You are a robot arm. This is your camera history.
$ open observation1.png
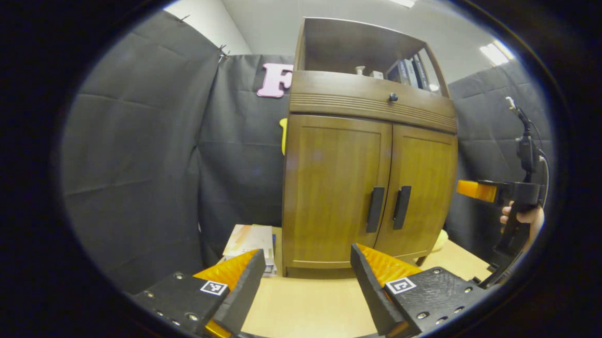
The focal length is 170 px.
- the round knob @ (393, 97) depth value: 396 mm
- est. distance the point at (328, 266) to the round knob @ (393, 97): 666 mm
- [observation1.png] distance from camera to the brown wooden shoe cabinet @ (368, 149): 436 mm
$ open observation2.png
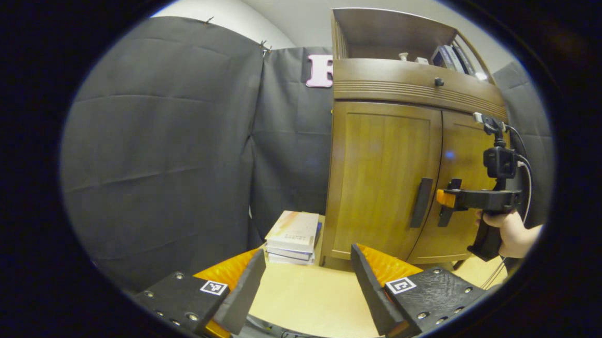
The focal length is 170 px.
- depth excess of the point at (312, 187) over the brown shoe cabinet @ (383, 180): 622 mm
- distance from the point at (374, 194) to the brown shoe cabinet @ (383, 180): 50 mm
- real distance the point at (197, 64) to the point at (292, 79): 637 mm
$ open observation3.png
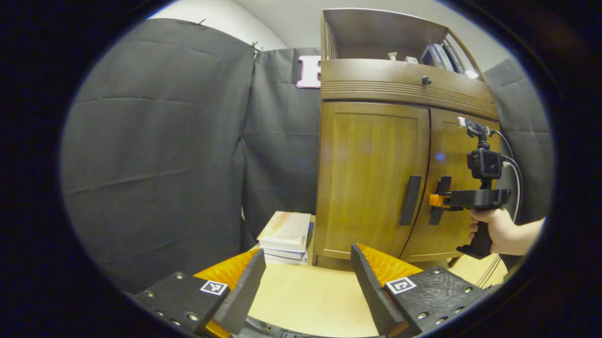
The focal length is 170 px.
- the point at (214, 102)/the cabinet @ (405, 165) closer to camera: the cabinet @ (405, 165)
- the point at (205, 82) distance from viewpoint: 694 mm
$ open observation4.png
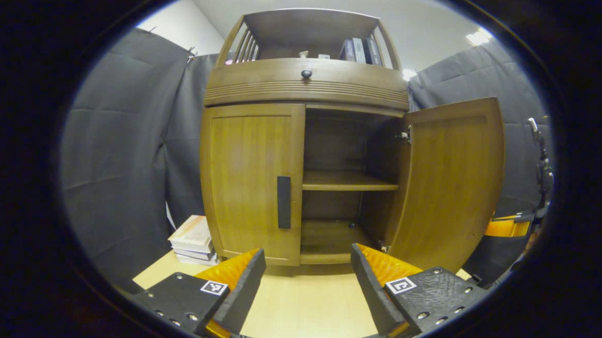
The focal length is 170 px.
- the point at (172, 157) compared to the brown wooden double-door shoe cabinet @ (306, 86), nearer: the brown wooden double-door shoe cabinet @ (306, 86)
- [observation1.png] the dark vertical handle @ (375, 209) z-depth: 418 mm
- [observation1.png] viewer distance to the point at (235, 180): 957 mm
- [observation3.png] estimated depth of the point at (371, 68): 355 mm
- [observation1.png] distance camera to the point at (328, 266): 485 mm
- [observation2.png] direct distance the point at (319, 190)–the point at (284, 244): 517 mm
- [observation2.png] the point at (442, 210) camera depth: 316 mm
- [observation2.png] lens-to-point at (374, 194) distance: 412 mm
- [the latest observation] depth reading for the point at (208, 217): 448 mm
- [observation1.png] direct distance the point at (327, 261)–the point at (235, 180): 737 mm
